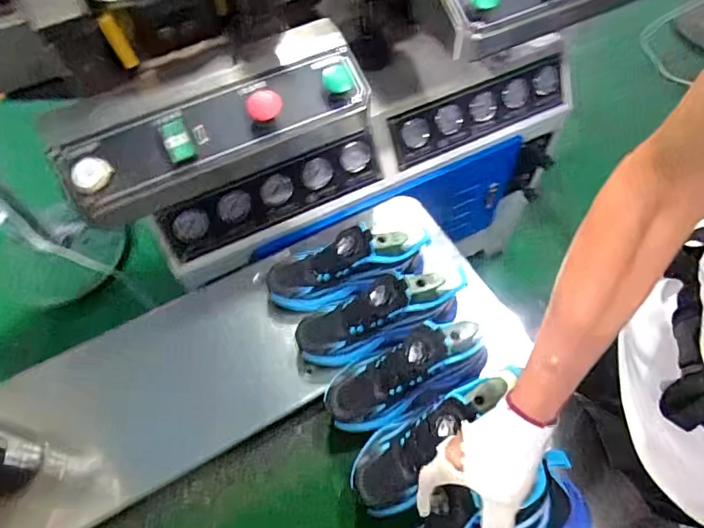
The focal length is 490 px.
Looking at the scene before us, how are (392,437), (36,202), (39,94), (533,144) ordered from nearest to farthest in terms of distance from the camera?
(392,437) < (39,94) < (533,144) < (36,202)

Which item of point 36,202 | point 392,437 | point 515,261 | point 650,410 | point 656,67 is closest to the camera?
point 650,410

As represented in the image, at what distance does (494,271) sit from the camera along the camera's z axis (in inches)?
62.81

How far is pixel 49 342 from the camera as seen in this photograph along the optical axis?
5.081 feet

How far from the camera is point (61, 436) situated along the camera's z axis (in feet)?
2.27

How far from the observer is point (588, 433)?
62.1 centimetres

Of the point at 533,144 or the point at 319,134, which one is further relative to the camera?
the point at 533,144

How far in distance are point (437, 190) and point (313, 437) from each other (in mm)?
599

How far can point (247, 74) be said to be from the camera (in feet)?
2.18

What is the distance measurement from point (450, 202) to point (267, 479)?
2.352 feet

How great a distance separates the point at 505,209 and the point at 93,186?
1031 millimetres

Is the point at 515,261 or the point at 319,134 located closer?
the point at 319,134

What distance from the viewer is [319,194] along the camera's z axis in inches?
35.83

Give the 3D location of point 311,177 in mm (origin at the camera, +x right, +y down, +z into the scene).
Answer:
(-74, -158, 886)

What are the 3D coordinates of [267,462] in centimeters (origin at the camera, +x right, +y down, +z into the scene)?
(-11.2, 26.5, 64.6)

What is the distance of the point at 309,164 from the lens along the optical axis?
0.87 m

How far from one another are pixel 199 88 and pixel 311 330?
0.36 meters

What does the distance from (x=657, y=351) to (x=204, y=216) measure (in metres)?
0.69

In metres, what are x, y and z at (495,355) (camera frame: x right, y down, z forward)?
(0.239, 0.153, 0.810)

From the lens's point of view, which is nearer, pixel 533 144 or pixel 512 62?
pixel 512 62

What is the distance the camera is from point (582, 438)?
62.1 centimetres

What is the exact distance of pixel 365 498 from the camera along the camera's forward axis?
0.57 metres

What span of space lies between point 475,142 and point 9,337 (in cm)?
147.4
